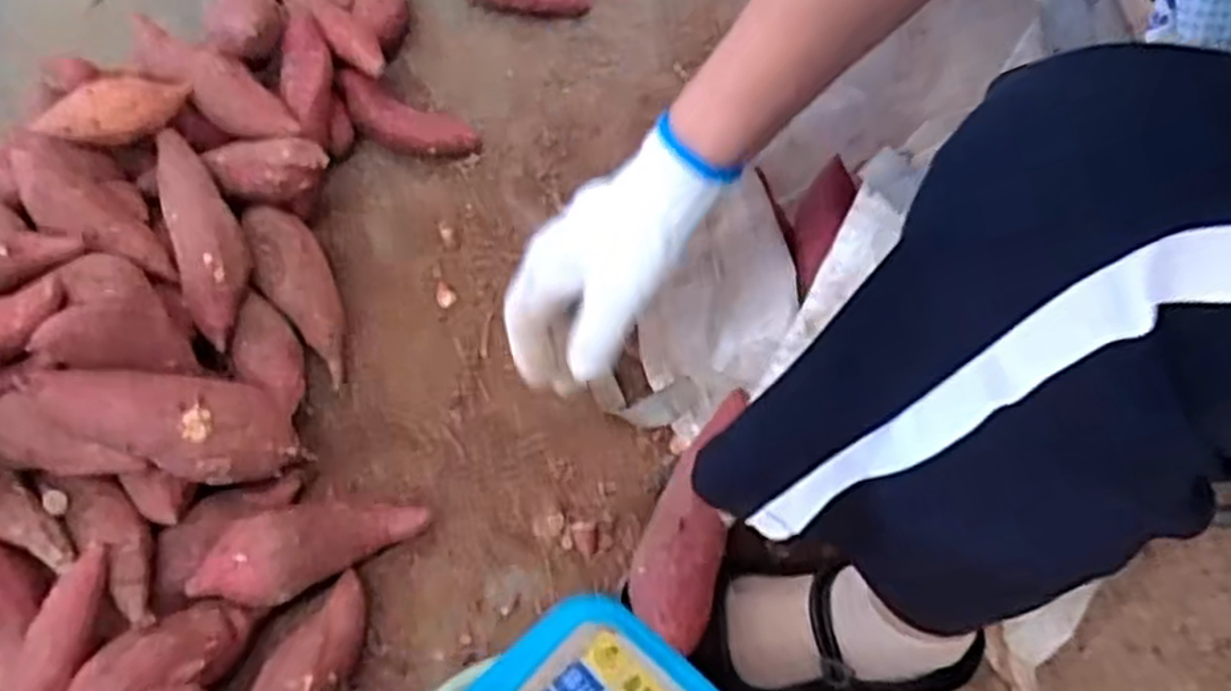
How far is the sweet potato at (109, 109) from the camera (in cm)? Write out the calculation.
Edge pixels: (28, 128), (190, 88)
Physical size ~ 14.5 cm
Size in pixels = sqrt((190 - 28)**2 + (128 - 88)**2) = 167 px
Focal length ~ 890 px
Distance from the camera = focal length * physical size / size in pixels = 890 * 14.5 / 167 = 77.3 cm
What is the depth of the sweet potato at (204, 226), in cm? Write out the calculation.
Edge pixels: (169, 129), (224, 351)
Physical size ~ 19.2 cm
Size in pixels = sqrt((224 - 169)**2 + (351 - 129)**2) = 229 px
Distance from the camera = focal length * physical size / size in pixels = 890 * 19.2 / 229 = 74.6 cm
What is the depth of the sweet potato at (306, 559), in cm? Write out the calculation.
Edge pixels: (186, 593), (430, 511)
Physical size ~ 18.9 cm
Size in pixels = sqrt((430 - 186)**2 + (593 - 511)**2) = 257 px
Distance from the camera = focal length * physical size / size in pixels = 890 * 18.9 / 257 = 65.5 cm
